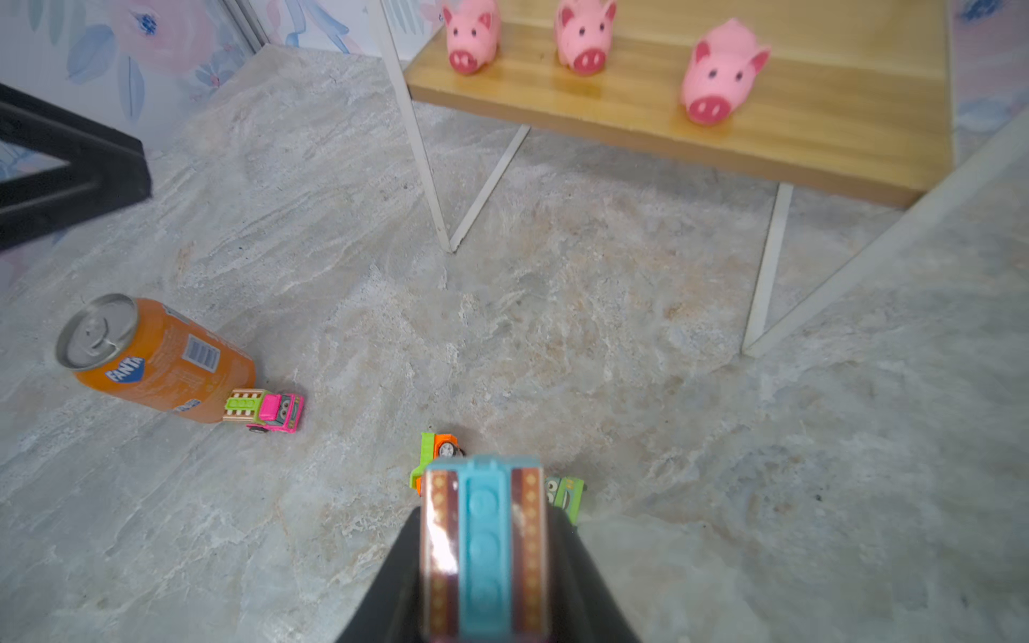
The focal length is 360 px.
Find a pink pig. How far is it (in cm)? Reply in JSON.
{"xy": [726, 61], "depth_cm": 16.5}
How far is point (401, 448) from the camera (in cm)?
29.4
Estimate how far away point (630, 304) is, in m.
0.33
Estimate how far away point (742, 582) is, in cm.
23.0
